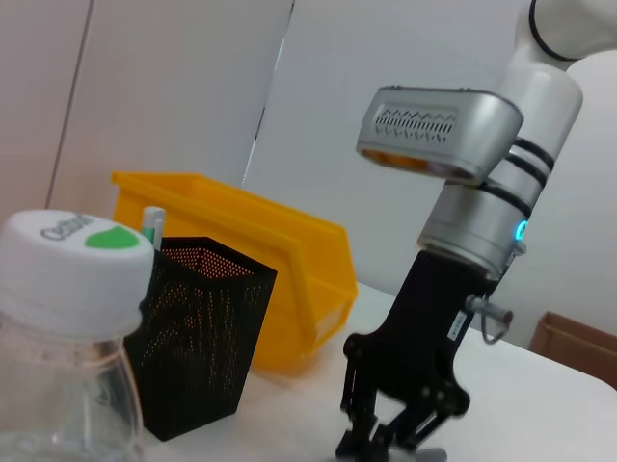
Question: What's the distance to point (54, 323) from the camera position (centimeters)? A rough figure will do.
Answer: 12 cm

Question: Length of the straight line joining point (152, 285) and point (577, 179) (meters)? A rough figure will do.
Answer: 2.50 m

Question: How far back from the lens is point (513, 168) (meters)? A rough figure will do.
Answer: 0.36 m

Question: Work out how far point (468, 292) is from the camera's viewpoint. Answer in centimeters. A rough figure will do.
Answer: 36 cm

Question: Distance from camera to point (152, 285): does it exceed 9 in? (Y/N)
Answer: Y

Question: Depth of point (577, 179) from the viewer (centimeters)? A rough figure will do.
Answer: 251 cm

